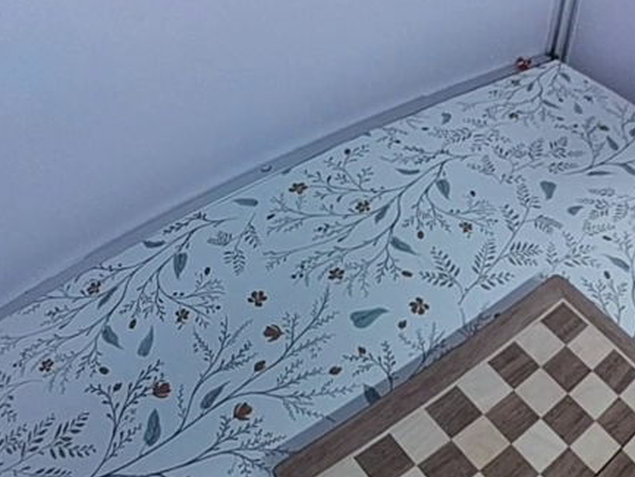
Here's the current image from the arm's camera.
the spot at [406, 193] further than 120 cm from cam no
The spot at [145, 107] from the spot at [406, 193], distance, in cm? roughly 28.0 cm
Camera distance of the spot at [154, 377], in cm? roughly 39.7 cm
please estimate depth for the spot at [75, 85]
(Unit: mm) roughly 409 mm
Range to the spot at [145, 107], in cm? roughly 46.6 cm
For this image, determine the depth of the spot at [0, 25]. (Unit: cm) roughly 33.6 cm
